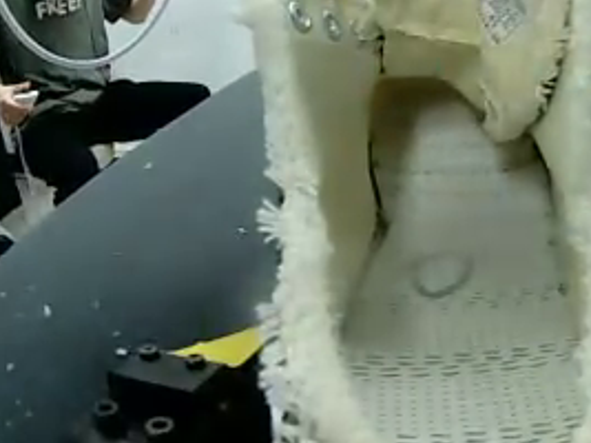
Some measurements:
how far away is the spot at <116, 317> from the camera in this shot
15.3 cm
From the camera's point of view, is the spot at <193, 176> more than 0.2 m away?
yes
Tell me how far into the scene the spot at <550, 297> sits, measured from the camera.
11.7 cm
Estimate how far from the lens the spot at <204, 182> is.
23.8 cm
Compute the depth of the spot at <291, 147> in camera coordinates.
10.2 cm
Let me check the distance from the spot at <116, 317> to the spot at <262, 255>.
6.0 cm
